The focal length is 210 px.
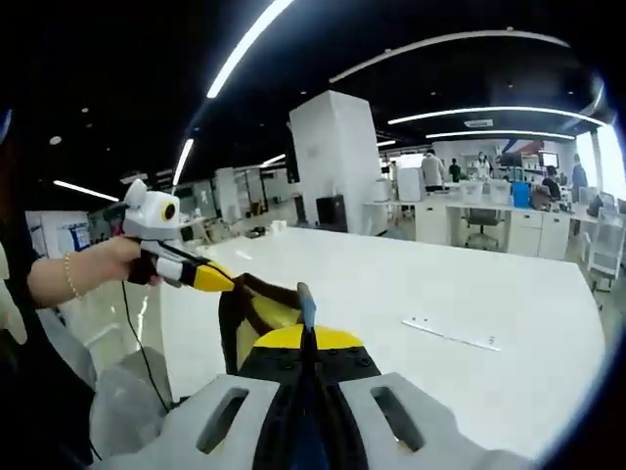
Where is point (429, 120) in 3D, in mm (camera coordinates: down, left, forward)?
(-3146, -3302, 4317)

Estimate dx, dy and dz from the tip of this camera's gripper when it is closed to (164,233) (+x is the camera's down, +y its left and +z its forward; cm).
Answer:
(-5.9, 20.3, 10.0)

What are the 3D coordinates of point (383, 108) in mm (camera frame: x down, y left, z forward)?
(-2758, -1615, 3649)

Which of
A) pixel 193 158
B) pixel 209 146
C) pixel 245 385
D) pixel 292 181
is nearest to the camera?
pixel 245 385

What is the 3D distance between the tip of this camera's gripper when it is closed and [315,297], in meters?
0.569

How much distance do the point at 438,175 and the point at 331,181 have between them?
226.6 cm

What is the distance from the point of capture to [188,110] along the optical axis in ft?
8.176

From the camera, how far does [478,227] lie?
2.491m

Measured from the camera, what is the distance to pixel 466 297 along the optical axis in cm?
47.2

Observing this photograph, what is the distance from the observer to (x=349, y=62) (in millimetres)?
2021

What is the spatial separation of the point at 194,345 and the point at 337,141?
288.2cm

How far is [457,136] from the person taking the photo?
485.8cm

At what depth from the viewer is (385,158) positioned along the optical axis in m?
5.772

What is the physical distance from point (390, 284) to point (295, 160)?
328.9 cm

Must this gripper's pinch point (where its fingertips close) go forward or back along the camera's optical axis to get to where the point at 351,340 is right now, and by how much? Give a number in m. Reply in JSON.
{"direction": "back", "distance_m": 0.038}

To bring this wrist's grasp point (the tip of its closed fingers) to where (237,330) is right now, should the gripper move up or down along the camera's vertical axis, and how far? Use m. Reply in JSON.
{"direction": "down", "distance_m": 0.056}

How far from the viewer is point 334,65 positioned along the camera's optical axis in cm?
208.7

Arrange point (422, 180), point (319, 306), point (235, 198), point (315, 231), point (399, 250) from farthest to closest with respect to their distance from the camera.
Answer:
1. point (235, 198)
2. point (422, 180)
3. point (315, 231)
4. point (399, 250)
5. point (319, 306)

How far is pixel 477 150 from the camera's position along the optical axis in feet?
15.170

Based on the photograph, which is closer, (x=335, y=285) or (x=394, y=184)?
(x=335, y=285)

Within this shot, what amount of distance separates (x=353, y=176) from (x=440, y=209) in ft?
4.498

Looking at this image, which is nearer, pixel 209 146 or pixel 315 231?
pixel 315 231

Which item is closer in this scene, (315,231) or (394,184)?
(315,231)

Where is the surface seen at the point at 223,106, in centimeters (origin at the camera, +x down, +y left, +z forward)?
(-214.9, 141.4, 273.4)

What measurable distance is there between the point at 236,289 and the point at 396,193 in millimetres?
2614

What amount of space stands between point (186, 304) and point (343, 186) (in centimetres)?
257.7

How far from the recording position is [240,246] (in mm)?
1509
